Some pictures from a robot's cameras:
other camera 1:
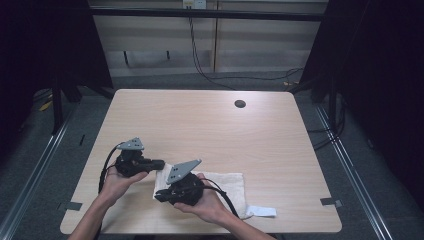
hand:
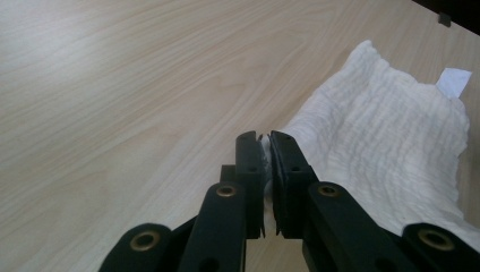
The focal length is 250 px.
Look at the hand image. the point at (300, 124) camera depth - 0.198 metres.
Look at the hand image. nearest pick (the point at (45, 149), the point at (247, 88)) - The point at (45, 149).
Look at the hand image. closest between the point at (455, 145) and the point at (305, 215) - The point at (305, 215).
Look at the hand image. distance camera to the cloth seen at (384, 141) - 0.215 metres.
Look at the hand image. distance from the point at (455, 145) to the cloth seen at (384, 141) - 0.082 metres.
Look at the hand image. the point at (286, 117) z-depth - 0.218 metres.
